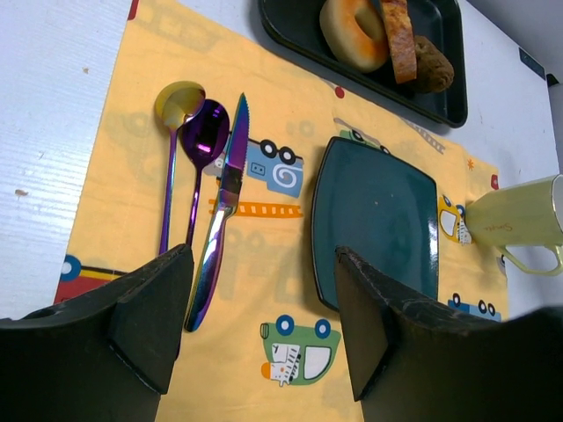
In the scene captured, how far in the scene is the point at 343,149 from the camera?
1.162 feet

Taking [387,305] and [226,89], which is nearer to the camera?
[387,305]

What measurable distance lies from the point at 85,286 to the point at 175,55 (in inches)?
7.99

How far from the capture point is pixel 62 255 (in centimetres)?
23.3

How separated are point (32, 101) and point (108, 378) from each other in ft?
0.791

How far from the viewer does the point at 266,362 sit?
11.60 inches

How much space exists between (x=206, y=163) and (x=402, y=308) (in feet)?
0.771

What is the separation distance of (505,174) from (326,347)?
45.6 centimetres

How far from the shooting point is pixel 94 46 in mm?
267

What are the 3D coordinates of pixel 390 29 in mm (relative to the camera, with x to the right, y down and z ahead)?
(124, -199, 368)

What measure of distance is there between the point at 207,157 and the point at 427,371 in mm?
250

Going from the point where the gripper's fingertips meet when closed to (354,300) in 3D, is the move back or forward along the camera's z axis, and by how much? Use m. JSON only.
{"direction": "back", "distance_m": 0.040}

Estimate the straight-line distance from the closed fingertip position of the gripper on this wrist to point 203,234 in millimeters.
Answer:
145

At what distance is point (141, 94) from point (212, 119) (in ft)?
0.200

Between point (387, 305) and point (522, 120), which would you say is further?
point (522, 120)

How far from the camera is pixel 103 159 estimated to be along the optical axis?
10.07 inches

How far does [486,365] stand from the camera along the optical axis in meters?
0.047

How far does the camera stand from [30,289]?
0.221 meters

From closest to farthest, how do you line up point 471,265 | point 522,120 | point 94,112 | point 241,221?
point 94,112 → point 241,221 → point 471,265 → point 522,120

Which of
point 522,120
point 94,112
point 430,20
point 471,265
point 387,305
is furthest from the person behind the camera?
point 522,120

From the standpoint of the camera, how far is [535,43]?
695mm

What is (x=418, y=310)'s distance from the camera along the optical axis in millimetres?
78

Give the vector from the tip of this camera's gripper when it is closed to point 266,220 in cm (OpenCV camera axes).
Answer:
(-0.3, -1.1, 16.8)

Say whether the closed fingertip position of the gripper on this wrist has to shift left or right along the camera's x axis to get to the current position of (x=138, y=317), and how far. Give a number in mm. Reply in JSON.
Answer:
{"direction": "left", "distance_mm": 31}

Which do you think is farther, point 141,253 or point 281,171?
point 281,171

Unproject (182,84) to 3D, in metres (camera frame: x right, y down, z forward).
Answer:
(-0.077, -0.108, 0.287)

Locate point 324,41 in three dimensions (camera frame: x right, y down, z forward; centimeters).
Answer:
(5.7, -20.0, 39.7)
